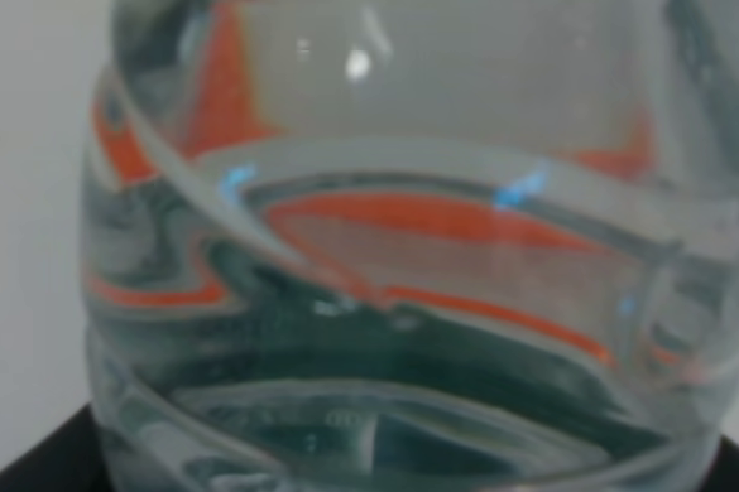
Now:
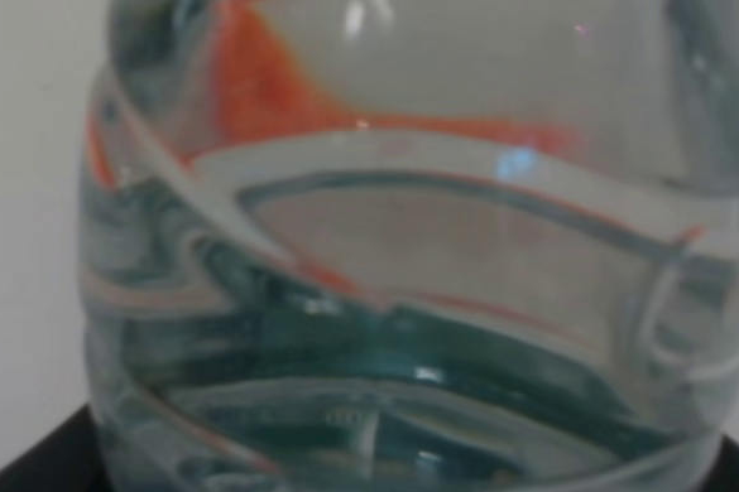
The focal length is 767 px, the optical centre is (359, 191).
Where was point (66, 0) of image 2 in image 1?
[8, 45]
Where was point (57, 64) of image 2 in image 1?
[4, 116]
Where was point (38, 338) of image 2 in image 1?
[9, 397]
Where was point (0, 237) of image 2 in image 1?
out of view
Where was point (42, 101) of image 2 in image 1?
out of view
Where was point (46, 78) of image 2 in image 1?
out of view
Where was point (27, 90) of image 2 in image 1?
out of view
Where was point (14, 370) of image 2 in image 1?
out of view
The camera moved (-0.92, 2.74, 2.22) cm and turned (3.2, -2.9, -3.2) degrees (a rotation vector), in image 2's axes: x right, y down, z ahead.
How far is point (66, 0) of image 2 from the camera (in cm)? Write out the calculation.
Same point in image 1: (8, 45)
Lens distortion: small
Corrected for the turn = (8, 45) rotated by (-3.2, 2.9, 3.2) degrees = (64, 74)
Shift in y = 74 − 0 = 74 px
Pixels from centre = 74 − 191 = -117 px
Depth = (focal length × move down − pixels from centre × move ahead) ÷ shift = (767 × 2.74 − (-117) × 2.22) ÷ 74 = (2101.58 − (-259.74)) ÷ 74 = 2361.32 ÷ 74 = 31.9 cm
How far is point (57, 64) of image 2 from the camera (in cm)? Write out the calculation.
Same point in image 1: (4, 116)
Lens distortion: small
Corrected for the turn = (4, 116) rotated by (-3.2, 2.9, 3.2) degrees = (55, 142)
Shift in y = 142 − 64 = 78 px
Pixels from centre = 142 − 191 = -49 px
Depth = (focal length × move down − pixels from centre × move ahead) ÷ shift = (767 × 2.74 − (-49) × 2.22) ÷ 78 = (2101.58 − (-108.78)) ÷ 78 = 2210.36 ÷ 78 = 28.3 cm
